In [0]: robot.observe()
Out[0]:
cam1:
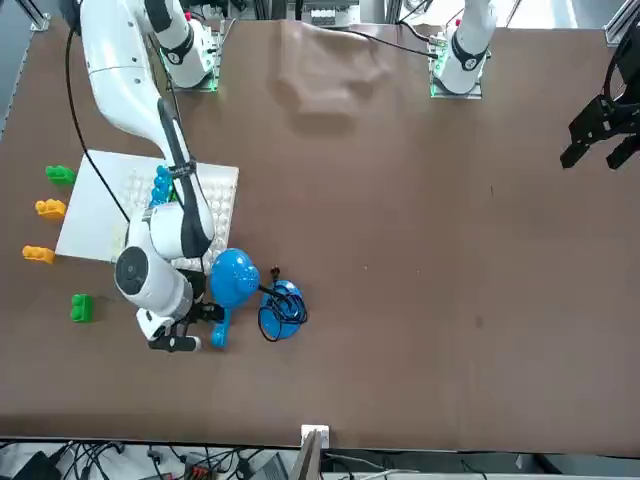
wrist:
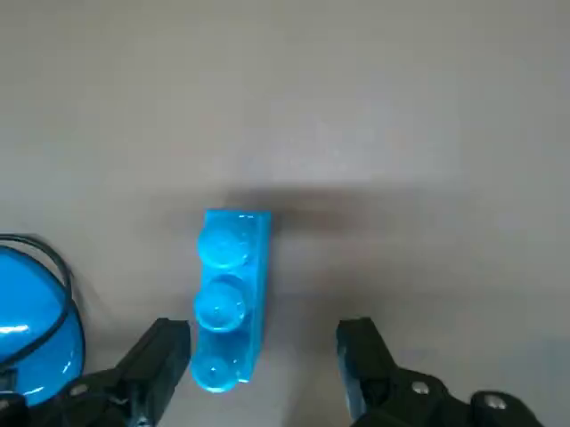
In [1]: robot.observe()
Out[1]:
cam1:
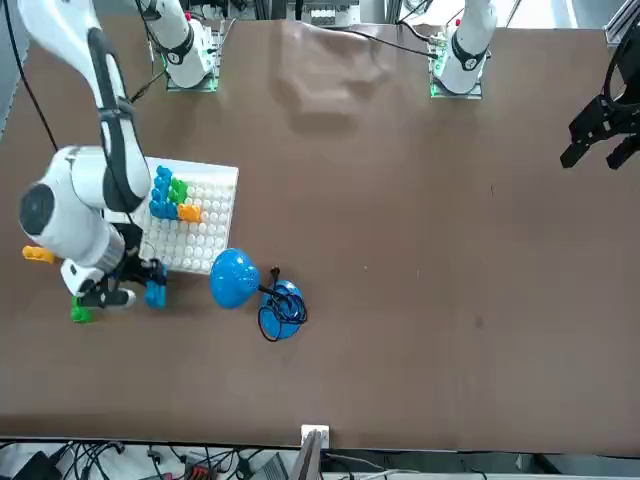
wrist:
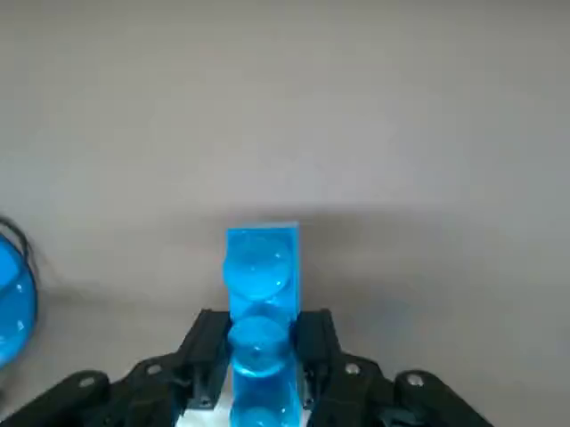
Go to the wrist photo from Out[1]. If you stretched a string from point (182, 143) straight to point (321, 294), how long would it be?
~6.8 inches
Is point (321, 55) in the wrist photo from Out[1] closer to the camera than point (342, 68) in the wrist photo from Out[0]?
nope
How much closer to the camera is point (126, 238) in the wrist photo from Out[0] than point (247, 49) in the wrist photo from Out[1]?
2.1 inches
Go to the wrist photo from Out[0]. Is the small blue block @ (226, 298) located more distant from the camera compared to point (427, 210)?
nope
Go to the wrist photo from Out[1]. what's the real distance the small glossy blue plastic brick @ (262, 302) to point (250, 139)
~7.3 inches
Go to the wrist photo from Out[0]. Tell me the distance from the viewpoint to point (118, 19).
~8.6 inches
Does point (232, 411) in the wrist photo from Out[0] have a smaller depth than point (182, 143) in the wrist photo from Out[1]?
yep
